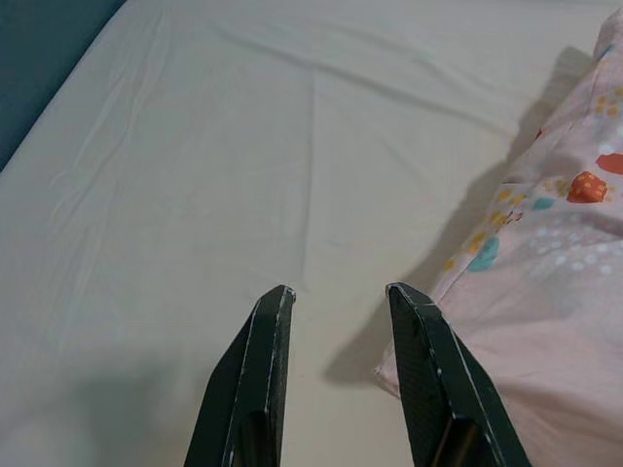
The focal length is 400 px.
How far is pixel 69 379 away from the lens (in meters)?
0.35

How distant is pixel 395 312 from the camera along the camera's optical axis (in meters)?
0.11

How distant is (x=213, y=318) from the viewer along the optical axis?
0.38 meters

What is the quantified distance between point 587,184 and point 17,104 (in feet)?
2.15

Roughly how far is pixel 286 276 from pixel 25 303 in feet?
0.84

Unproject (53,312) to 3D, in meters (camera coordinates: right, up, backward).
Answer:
(-0.254, -0.079, -0.386)

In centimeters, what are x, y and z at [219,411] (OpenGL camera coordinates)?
(-1.6, -3.1, -6.9)

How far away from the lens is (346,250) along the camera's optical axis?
0.41 metres

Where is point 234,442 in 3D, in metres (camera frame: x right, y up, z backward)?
(-0.013, -0.034, -0.064)

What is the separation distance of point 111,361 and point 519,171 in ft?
1.35

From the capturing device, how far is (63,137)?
517mm

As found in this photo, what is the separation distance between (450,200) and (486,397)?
395mm

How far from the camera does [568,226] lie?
28.4 cm

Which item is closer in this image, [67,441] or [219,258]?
[67,441]

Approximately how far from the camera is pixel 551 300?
25.6 centimetres

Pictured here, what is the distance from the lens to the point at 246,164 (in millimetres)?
485

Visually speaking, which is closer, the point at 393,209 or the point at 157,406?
the point at 157,406

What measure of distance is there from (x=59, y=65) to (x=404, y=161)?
52.5 centimetres

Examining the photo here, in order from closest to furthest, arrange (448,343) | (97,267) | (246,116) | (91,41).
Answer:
(448,343)
(97,267)
(246,116)
(91,41)

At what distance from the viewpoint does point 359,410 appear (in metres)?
0.33

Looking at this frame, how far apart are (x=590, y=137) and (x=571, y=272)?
14.8cm

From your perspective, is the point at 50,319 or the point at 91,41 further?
the point at 91,41

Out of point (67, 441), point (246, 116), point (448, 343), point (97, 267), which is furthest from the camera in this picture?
point (246, 116)
